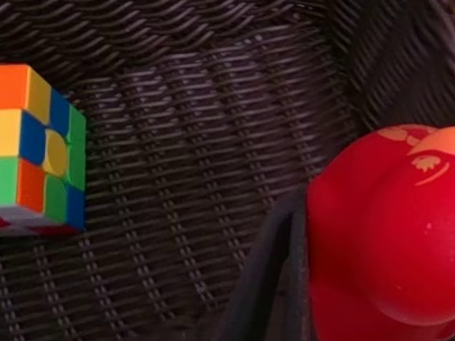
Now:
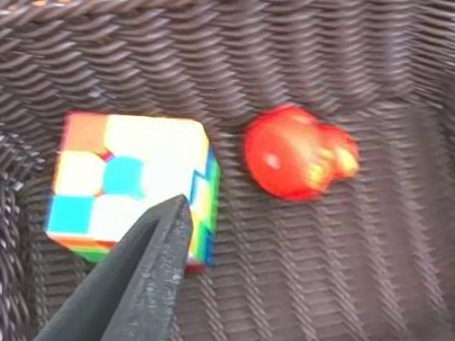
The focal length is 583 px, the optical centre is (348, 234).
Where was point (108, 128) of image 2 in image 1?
out of view
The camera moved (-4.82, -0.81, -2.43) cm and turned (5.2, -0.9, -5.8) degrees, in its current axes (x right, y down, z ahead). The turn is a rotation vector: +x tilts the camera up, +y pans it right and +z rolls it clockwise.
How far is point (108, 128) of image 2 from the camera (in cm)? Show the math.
Match in image 1: out of view, so can't triangulate
Depth by eye ≈ 24.8 cm
